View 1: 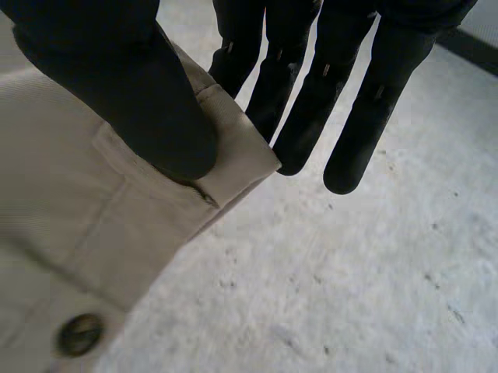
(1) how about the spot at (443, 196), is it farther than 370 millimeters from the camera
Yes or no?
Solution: yes
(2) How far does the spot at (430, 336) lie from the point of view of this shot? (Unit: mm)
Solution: 505 millimeters
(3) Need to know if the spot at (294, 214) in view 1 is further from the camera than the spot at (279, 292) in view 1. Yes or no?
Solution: yes
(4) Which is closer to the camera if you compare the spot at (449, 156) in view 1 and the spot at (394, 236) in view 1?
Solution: the spot at (394, 236) in view 1
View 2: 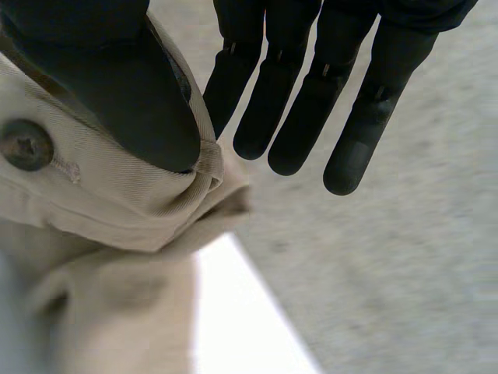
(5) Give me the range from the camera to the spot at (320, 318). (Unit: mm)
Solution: 584 millimeters
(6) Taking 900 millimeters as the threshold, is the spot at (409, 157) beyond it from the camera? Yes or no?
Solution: no
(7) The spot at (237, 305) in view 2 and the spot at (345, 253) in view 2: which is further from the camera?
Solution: the spot at (345, 253) in view 2
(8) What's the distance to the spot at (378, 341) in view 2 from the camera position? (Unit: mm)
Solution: 556 millimeters
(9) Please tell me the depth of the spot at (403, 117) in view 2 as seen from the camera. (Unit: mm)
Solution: 563 millimeters
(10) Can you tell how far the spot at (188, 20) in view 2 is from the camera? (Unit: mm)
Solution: 698 millimeters
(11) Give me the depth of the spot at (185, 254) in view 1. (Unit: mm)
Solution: 520 millimeters
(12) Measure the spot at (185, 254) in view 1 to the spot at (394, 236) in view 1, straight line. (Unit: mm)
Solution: 401 millimeters
